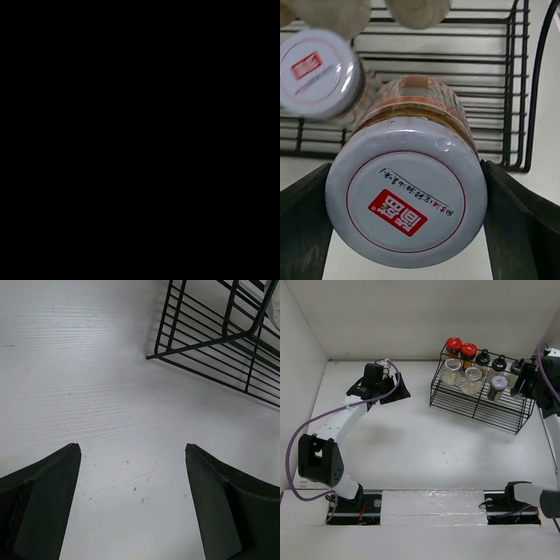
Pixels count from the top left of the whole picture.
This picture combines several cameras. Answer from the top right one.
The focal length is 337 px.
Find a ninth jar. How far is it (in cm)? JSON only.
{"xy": [406, 208], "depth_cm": 12.0}
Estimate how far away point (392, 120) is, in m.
0.12
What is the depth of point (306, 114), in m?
0.22
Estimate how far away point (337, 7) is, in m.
0.27
